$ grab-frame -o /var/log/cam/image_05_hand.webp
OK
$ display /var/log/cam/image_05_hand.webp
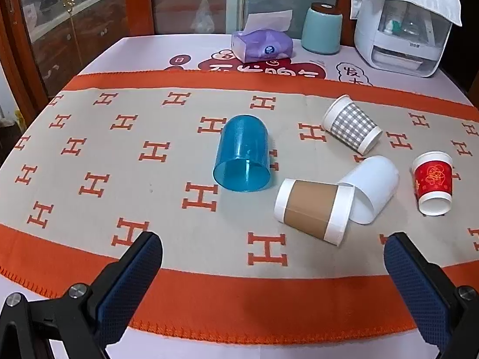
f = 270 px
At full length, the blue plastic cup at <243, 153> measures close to 4.3 in.
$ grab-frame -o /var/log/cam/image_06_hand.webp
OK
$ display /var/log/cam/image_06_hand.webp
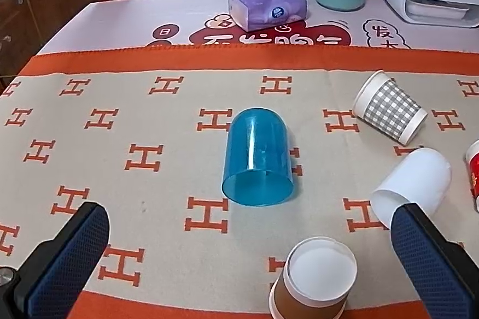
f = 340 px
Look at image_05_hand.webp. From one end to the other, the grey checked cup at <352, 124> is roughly 3.8 in.
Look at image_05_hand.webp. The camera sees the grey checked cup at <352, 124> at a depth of 16.0 in.
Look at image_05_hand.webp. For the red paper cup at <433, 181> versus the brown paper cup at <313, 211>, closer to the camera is the brown paper cup.
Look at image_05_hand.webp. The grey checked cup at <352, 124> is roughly 2.5 in across.
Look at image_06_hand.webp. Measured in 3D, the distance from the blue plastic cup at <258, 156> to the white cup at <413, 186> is 6.4 in.
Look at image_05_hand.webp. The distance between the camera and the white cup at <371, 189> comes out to 12.3 in.
